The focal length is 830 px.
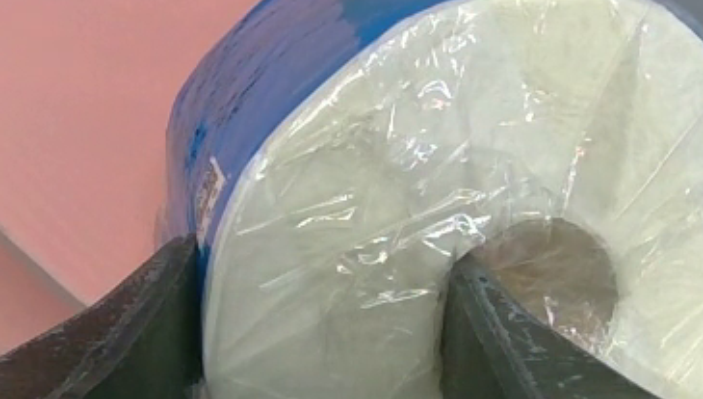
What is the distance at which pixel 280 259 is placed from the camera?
0.128m

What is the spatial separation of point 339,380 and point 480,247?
3.1 centimetres

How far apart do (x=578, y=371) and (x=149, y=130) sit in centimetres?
20.3

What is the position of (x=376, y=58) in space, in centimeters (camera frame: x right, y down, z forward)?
(0.4, -2.1, 12.5)

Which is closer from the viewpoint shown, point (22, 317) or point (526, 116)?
point (526, 116)

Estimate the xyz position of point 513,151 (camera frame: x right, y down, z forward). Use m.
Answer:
(0.026, -0.008, 0.134)

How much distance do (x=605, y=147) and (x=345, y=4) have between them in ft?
0.176

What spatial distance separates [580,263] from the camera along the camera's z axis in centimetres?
14.3

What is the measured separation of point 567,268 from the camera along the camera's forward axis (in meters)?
0.143

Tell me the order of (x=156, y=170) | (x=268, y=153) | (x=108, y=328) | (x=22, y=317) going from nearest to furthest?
(x=108, y=328), (x=268, y=153), (x=156, y=170), (x=22, y=317)

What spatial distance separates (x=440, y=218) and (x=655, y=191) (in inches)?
1.60

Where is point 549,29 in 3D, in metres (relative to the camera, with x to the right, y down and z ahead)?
(0.032, -0.027, 0.132)

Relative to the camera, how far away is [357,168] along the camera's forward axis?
0.128 metres

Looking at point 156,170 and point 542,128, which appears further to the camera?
point 156,170

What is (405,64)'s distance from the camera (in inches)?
4.97

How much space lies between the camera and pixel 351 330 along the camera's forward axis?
13.4 centimetres

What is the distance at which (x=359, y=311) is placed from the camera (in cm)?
13.4

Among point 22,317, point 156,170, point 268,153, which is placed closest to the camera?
point 268,153

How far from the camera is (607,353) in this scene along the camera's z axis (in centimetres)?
14.9

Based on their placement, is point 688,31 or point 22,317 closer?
point 688,31

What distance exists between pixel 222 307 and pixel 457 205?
4.0 centimetres

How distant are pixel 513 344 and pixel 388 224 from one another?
3.9 cm

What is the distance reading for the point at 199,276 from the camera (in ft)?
0.431
